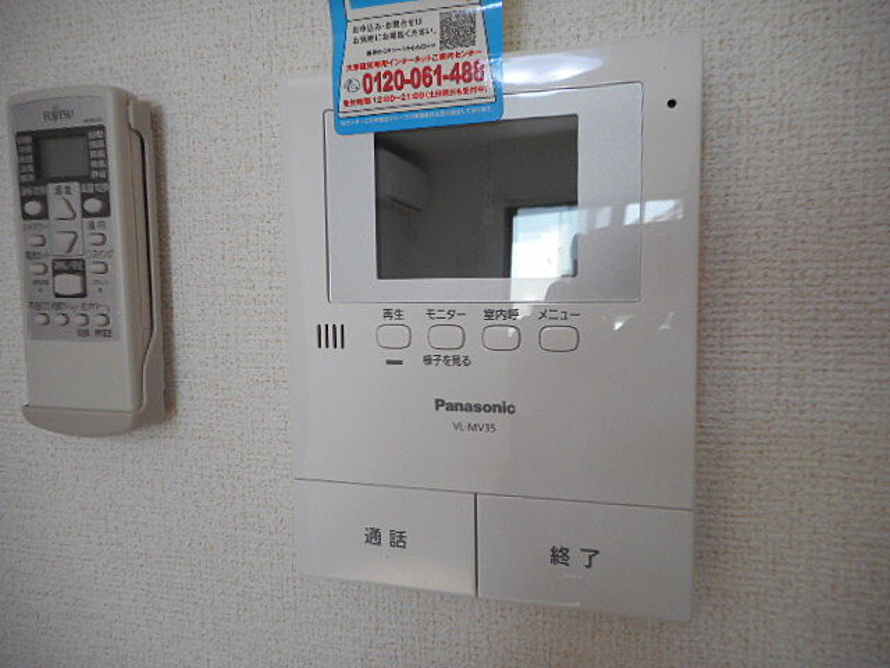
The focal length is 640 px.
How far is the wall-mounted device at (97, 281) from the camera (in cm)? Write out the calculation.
Edges: (79, 85), (97, 436)
Real span ≈ 14.6 cm
Span in the image = √((97 - 79)² + (436 - 85)²) = 351 px
Depth = focal length × real span / span in the image = 640 × 14.6 / 351 = 26.6 cm
